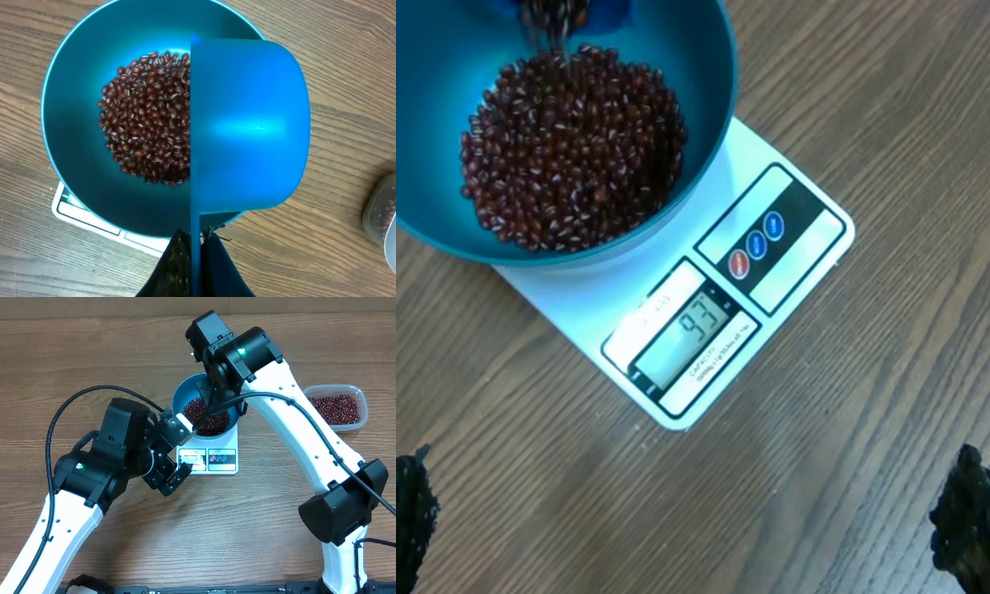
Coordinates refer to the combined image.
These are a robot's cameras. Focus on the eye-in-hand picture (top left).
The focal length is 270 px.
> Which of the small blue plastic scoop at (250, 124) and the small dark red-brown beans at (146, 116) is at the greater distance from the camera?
The small dark red-brown beans, I'd say.
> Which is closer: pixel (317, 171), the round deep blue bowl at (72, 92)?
Going with the round deep blue bowl at (72, 92).
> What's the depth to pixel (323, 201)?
Pixel (323, 201) sits about 11.9 in away.
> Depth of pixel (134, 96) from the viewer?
Estimated at 8.8 in.
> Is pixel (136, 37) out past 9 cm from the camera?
yes
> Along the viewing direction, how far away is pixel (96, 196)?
7.7 in, roughly.
